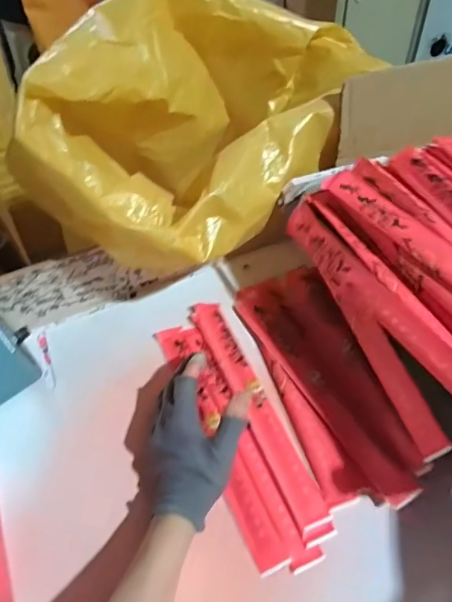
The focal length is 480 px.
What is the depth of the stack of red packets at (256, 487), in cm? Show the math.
Edge pixels: (189, 308), (316, 564)
Real span ≈ 29.3 cm
Span in pixels = √((316 - 189)² + (564 - 308)²) = 286 px
Depth = focal length · real span / span in pixels = 480 · 29.3 / 286 = 49.2 cm
